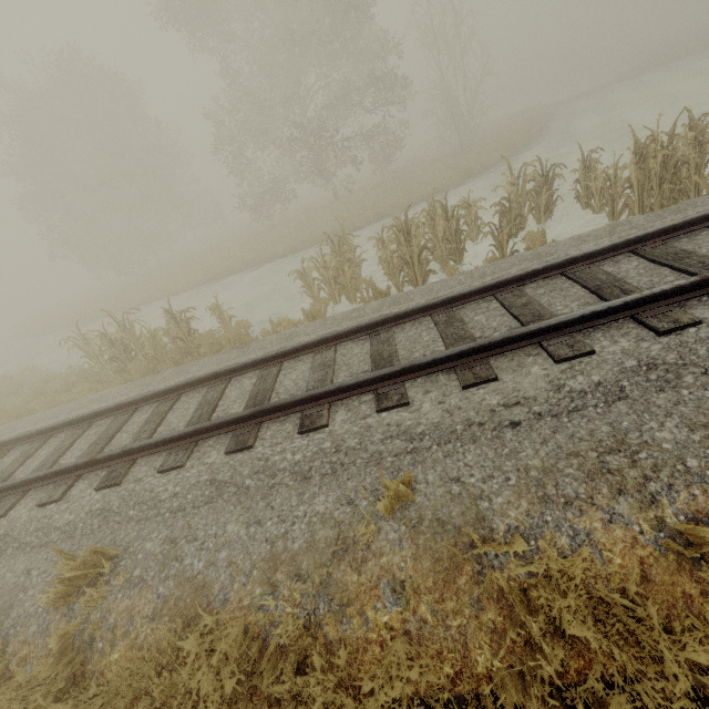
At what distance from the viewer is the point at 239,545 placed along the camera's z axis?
3.41 metres

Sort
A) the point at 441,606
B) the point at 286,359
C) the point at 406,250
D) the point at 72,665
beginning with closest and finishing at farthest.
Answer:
the point at 441,606
the point at 72,665
the point at 286,359
the point at 406,250

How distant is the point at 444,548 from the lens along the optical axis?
281cm

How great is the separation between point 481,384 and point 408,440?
3.33ft

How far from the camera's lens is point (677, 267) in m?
4.34

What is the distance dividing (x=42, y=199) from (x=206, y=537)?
32.1 m

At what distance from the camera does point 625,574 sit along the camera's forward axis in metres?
2.43

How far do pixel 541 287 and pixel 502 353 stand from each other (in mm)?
1692

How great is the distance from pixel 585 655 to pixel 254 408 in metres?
3.91

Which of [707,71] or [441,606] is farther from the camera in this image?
[707,71]

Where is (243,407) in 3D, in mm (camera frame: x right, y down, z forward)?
(-1664, 786, 5297)

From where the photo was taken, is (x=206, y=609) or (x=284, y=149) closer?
(x=206, y=609)

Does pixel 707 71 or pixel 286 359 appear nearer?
pixel 286 359

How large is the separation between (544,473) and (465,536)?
2.76 ft

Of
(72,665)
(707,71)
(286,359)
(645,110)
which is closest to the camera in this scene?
(72,665)

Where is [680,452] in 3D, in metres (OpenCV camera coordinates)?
(2.49, 0.75, 2.71)

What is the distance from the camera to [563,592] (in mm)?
2406

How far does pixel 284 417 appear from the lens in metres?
4.70

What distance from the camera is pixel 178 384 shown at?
6.29 metres

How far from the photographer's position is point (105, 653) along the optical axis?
3215mm

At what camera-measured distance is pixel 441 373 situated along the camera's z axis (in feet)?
14.1
